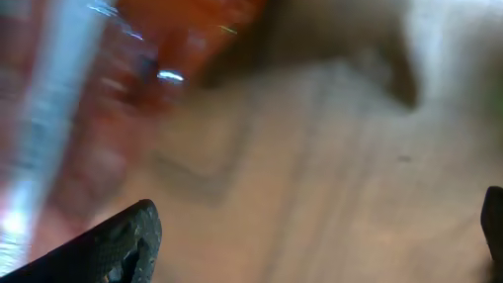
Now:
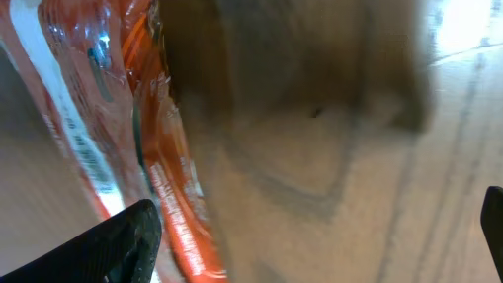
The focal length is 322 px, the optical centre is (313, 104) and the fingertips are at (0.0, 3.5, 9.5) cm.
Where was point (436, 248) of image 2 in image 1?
[325, 242]
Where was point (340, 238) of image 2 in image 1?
[229, 225]
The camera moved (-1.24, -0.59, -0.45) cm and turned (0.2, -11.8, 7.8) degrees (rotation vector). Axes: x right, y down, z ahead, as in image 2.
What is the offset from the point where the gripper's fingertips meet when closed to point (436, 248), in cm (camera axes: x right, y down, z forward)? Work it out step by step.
Match in image 1: (325, 242)
Lens distortion: small
With the camera's turn undone = (325, 242) rotated by (-0.2, 11.8, -7.8) degrees = (413, 241)
Disparity in x = 413 − 436 = -23 px
Pixels from centre = 413 − 313 = 100 px
Depth = (focal length × move right − pixels from centre × move ahead) ÷ disparity = (322 × (-1.24) − 100 × (-0.45)) ÷ (-23) = (-399.28 − (-45)) ÷ (-23) = -354.28 ÷ (-23) = 15.4 cm
Right of the camera = (x − centre x) × depth ÷ focal length = (436 − 313) × 15.4 ÷ 322 = 5.9 cm
Down from the camera = (y − centre y) × depth ÷ focal length = (248 − 104) × 15.4 ÷ 322 = 6.9 cm
Offset = (right, down, depth) − fingertips = (5.9, 6.9, 15.4) − (0.0, 3.5, 9.5) = (5.9, 3.4, 5.9) cm
Between the fingers? no
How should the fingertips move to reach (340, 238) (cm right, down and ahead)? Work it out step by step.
Match in image 1: (229, 225)
Lens distortion: small
With the camera's turn undone = (229, 225) rotated by (-0.2, 11.8, -7.8) degrees = (314, 229)
Disparity in x = 314 − 340 = -26 px
Pixels from centre = 314 − 313 = 1 px
Depth = (focal length × move right − pixels from centre × move ahead) ÷ disparity = (322 × (-1.24) − 1 × (-0.45)) ÷ (-26) = (-399.28 − (-0.45)) ÷ (-26) = -398.83 ÷ (-26) = 15.3 cm
Right of the camera = (x − centre x) × depth ÷ focal length = (340 − 313) × 15.3 ÷ 322 = 1.3 cm
Down from the camera = (y − centre y) × depth ÷ focal length = (238 − 104) × 15.3 ÷ 322 = 6.4 cm
Offset = (right, down, depth) − fingertips = (1.3, 6.4, 15.3) − (0.0, 3.5, 9.5) = (1.3, 2.9, 5.8) cm
Between the fingers? no
